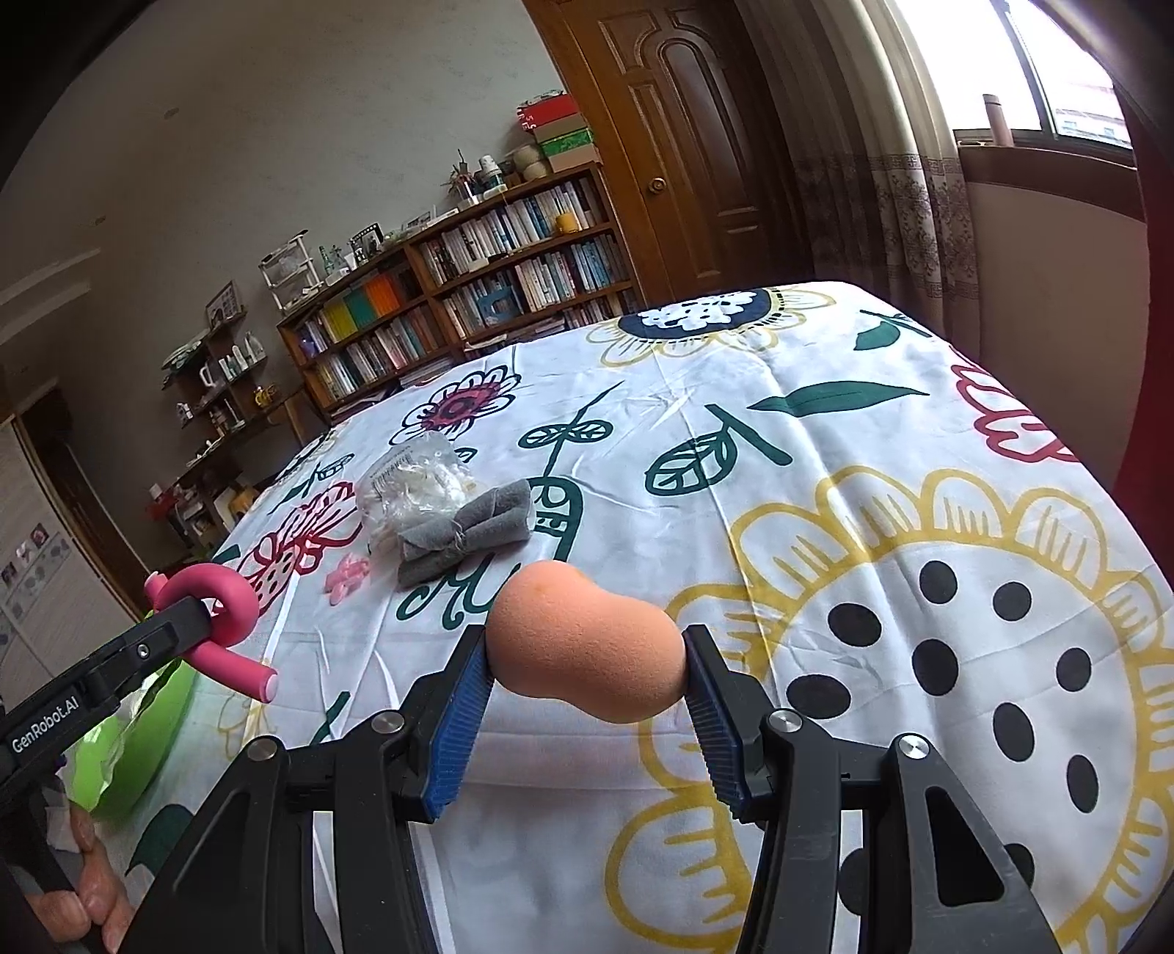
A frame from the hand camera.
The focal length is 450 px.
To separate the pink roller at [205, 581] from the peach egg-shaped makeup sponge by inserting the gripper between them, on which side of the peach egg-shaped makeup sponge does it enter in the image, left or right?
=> left
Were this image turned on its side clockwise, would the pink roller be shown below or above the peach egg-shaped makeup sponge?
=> above
